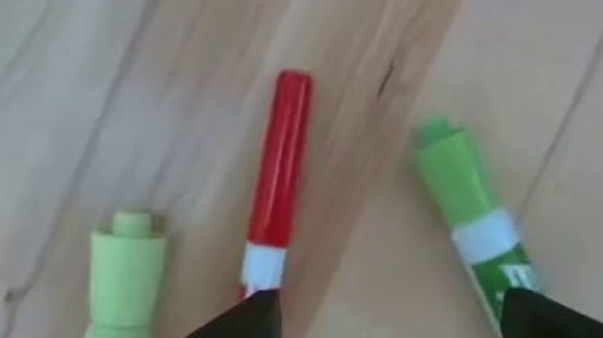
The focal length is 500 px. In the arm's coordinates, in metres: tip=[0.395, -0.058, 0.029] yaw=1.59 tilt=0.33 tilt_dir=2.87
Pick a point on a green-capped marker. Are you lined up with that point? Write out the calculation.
Green-capped marker: at (446, 152)
Going straight down, the gripper lands at: (373, 287)
Offset right in the image ≈ 0.017 m
Offset up in the image ≈ 0.038 m
Image right, in the arm's axes = (cos(yaw), sin(yaw)) = (cos(1.59), sin(1.59)) = (-0.019, 1.000)
Image up, in the arm's axes = (-sin(yaw), cos(yaw)) = (-1.000, -0.019)
Move = offset right * image right + offset up * image up = 0.017 * (-0.019, 1.000) + 0.038 * (-1.000, -0.019) = (-0.038, 0.016) m
New position = tip + move = (0.395, -0.058) + (-0.038, 0.016) = (0.357, -0.042) m
Length of the move = sqrt((-0.038)^2 + 0.016^2) = 0.041 m
Lined up (within 0.02 m)? 0.041 >= 0.02, so no
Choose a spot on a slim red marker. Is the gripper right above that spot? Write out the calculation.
Slim red marker: at (271, 227)
Going straight down, the gripper lands at: (373, 287)
Offset right in the image ≈ -0.029 m
Offset up in the image ≈ 0.018 m
Image right, in the arm's axes = (cos(yaw), sin(yaw)) = (cos(1.59), sin(1.59)) = (-0.019, 1.000)
Image up, in the arm's axes = (-sin(yaw), cos(yaw)) = (-1.000, -0.019)
Move = offset right * image right + offset up * image up = -0.029 * (-0.019, 1.000) + 0.018 * (-1.000, -0.019) = (-0.017, -0.029) m
New position = tip + move = (0.395, -0.058) + (-0.017, -0.029) = (0.378, -0.087) m
Length of the move = sqrt((-0.017)^2 + (-0.029)^2) = 0.034 m
Lined up (within 0.02 m)? 0.034 >= 0.02, so no
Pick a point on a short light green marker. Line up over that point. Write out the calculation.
Short light green marker: at (126, 247)
Going straight down, the gripper lands at: (373, 287)
Offset right in the image ≈ -0.065 m
Offset up in the image ≈ 0.013 m
Image right, in the arm's axes = (cos(yaw), sin(yaw)) = (cos(1.59), sin(1.59)) = (-0.019, 1.000)
Image up, in the arm's axes = (-sin(yaw), cos(yaw)) = (-1.000, -0.019)
Move = offset right * image right + offset up * image up = -0.065 * (-0.019, 1.000) + 0.013 * (-1.000, -0.019) = (-0.012, -0.065) m
New position = tip + move = (0.395, -0.058) + (-0.012, -0.065) = (0.383, -0.123) m
Length of the move = sqrt((-0.012)^2 + (-0.065)^2) = 0.066 m
Lined up to begin with (within 0.02 m)? 0.066 >= 0.02, so no
